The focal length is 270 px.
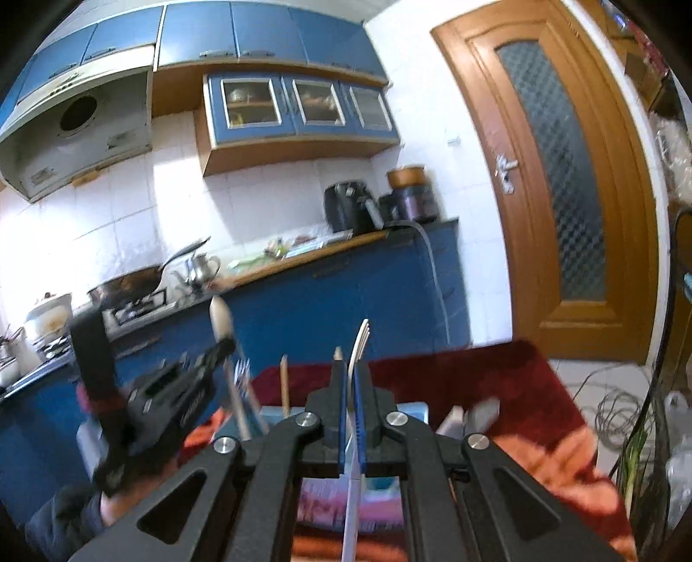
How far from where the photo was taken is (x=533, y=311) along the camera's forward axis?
1089 mm

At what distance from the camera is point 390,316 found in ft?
3.568

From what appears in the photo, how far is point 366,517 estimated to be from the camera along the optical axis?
16.6 cm

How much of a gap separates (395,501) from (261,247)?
49.34 inches

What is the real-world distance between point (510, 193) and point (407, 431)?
4.208ft

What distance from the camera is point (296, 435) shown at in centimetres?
7.2

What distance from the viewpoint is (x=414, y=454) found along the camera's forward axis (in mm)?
63

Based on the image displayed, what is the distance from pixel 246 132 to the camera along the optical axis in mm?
859

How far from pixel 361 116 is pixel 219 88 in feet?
2.524

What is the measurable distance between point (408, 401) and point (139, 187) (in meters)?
1.332

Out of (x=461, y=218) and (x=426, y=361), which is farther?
(x=461, y=218)

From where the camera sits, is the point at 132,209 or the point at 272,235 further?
the point at 272,235

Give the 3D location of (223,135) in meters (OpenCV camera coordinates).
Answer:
(-0.482, -0.644, 0.806)

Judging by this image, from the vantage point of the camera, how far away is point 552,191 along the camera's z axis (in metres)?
0.839

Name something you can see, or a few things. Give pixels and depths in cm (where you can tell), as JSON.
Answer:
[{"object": "dark red patterned cloth", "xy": [475, 366], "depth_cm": 38.1}, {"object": "white plastic fork", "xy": [359, 341]}]

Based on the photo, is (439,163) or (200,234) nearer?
(200,234)

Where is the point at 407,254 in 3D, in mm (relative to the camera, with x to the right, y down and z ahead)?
(266, -201, 1132)

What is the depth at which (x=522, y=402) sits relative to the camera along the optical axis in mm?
266
